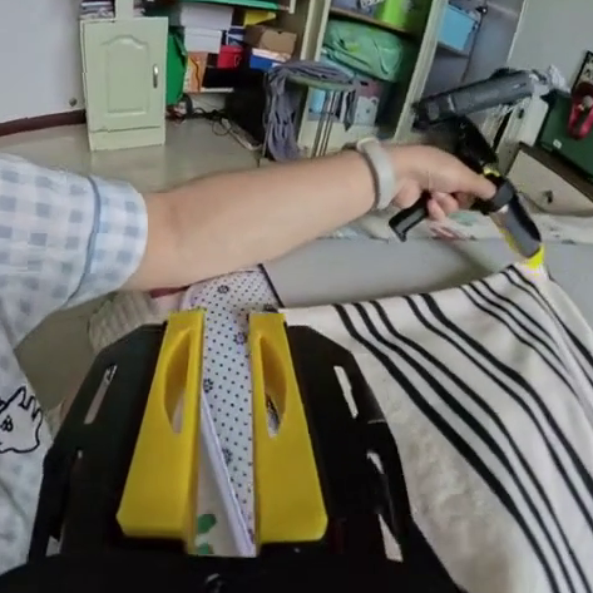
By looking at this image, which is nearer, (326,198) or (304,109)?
(326,198)

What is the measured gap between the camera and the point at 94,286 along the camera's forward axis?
9.92 inches

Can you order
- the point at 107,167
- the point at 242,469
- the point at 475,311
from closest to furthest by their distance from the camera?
the point at 242,469 < the point at 475,311 < the point at 107,167

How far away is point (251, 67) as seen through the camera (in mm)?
2014

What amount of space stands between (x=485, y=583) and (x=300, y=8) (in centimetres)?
268.3

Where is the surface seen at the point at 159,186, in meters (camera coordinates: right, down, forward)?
(-0.684, -0.581, 1.692)

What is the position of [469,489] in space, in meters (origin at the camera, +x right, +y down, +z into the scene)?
(0.136, 0.139, 0.231)

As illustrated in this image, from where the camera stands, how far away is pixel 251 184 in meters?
0.296

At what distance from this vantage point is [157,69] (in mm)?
1730

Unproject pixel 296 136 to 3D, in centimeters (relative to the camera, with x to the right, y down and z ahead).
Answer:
(3.1, -111.5, 236.8)

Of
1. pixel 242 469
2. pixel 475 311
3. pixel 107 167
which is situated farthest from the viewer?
pixel 107 167

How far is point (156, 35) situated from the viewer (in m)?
1.593

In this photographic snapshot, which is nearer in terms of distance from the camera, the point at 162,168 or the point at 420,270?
the point at 420,270

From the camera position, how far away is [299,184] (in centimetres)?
30.3

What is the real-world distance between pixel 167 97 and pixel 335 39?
121.1cm

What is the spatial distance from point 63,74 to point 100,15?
851 millimetres

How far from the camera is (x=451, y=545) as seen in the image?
0.199m

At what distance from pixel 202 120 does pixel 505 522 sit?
2.920 meters

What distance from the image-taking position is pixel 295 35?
6.575 ft

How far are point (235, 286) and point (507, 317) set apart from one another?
1.050ft

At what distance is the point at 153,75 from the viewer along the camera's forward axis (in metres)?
1.742

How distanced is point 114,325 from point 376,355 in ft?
0.942
